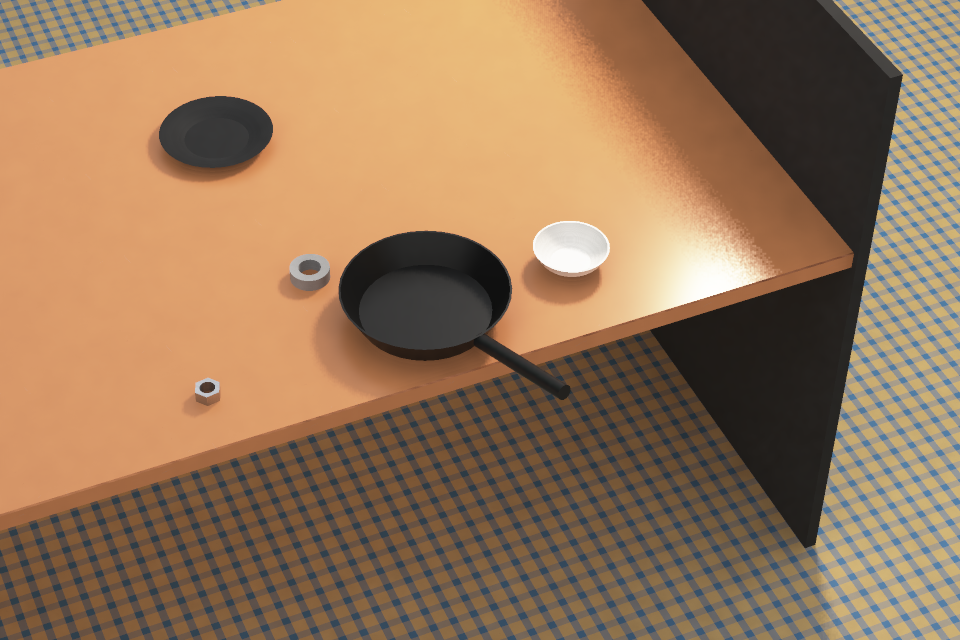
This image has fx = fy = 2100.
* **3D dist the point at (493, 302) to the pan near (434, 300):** 0.3 feet
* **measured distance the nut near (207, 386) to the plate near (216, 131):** 1.8 feet
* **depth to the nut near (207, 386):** 9.2 feet
